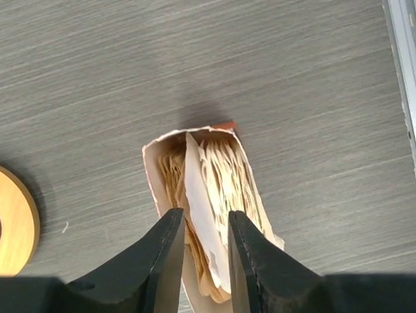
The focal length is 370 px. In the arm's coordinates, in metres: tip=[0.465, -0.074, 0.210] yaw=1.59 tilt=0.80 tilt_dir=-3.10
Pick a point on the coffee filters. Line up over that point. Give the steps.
Coffee filters: at (219, 187)
Where the gripper would land: (207, 198)
Gap right in the image ≈ 0.007 m
Gap up in the image ≈ 0.006 m
Image right, in the arm's axes = (cos(yaw), sin(yaw)) = (cos(1.59), sin(1.59)) = (-0.019, 1.000)
Image up, in the arm's axes = (-sin(yaw), cos(yaw)) = (-1.000, -0.019)
Move = gap right * image right + gap up * image up = 0.007 * (-0.019, 1.000) + 0.006 * (-1.000, -0.019) = (-0.006, 0.007) m
Target = tip + move = (0.465, -0.074) + (-0.006, 0.007) = (0.459, -0.067) m
Distance to move = sqrt((-0.006)^2 + 0.007^2) = 0.009 m
Lined up to begin with (within 0.02 m)? 0.009 < 0.02, so yes
